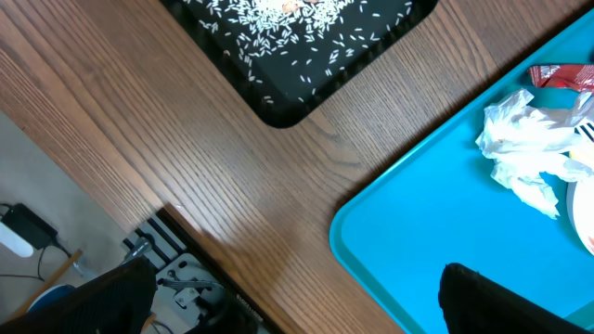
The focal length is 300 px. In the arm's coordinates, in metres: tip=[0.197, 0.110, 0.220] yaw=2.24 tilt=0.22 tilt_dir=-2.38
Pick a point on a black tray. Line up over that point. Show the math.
Black tray: at (279, 94)
Where the gripper would land: (301, 148)
Error right in the image ≈ -0.023 m
Error up in the image ≈ 0.055 m
Image right, in the arm's axes = (cos(yaw), sin(yaw)) = (cos(2.24), sin(2.24)) = (-0.620, 0.784)
Image up, in the arm's axes = (-sin(yaw), cos(yaw)) = (-0.784, -0.620)
Move = error right · image right + error up · image up = -0.023 · (-0.620, 0.784) + 0.055 · (-0.784, -0.620) = (-0.029, -0.052) m
Goal = tip + move = (0.197, 0.110) + (-0.029, -0.052) = (0.168, 0.058) m
Distance to move = √((-0.029)² + (-0.052)²) = 0.060 m
Already lined up (within 0.02 m)? 0.060 ≥ 0.02, so no
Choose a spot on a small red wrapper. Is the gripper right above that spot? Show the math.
Small red wrapper: at (572, 77)
Where the gripper would land: (301, 148)
Error right in the image ≈ 0.253 m
Error up in the image ≈ 0.074 m
Image right, in the arm's axes = (cos(yaw), sin(yaw)) = (cos(2.24), sin(2.24)) = (-0.620, 0.784)
Image up, in the arm's axes = (-sin(yaw), cos(yaw)) = (-0.784, -0.620)
Move = error right · image right + error up · image up = 0.253 · (-0.620, 0.784) + 0.074 · (-0.784, -0.620) = (-0.215, 0.152) m
Goal = tip + move = (0.197, 0.110) + (-0.215, 0.152) = (-0.018, 0.262) m
Distance to move = √((-0.215)² + 0.152²) = 0.263 m
Lined up (within 0.02 m)? 0.263 ≥ 0.02, so no
